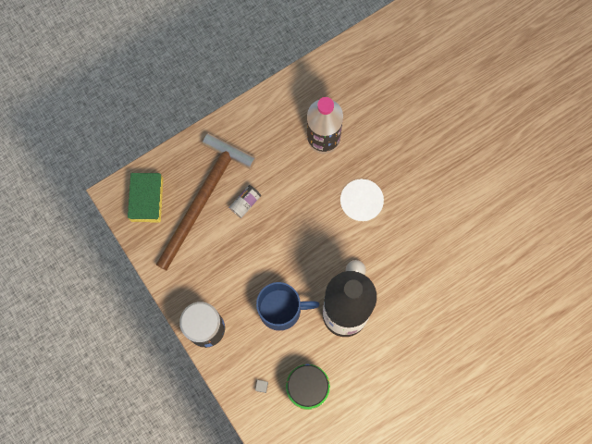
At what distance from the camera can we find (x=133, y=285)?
7.918ft

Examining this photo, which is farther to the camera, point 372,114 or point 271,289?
point 372,114

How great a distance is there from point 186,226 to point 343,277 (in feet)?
1.331

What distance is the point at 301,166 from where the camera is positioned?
69.70 inches

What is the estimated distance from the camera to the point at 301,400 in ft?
5.141

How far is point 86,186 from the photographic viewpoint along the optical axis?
8.143 feet

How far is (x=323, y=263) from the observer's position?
172.3 cm

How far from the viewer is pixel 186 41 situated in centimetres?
258.4

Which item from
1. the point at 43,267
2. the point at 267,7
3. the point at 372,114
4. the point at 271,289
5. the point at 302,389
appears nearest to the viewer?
the point at 302,389

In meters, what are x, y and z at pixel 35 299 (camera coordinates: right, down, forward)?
(-0.720, 0.213, 2.407)

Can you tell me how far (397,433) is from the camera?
1645 millimetres

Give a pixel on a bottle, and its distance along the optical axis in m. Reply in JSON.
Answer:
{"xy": [324, 125], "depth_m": 1.637}

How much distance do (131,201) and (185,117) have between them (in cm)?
84.5

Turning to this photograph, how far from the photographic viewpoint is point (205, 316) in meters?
1.590

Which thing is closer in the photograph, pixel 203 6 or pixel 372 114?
pixel 372 114

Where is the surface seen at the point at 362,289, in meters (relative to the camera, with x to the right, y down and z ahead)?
(0.106, 0.109, 1.396)

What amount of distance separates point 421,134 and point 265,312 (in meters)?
0.482

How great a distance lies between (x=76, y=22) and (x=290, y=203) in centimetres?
120.4

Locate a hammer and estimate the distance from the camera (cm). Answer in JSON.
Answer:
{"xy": [204, 193], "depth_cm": 173.3}
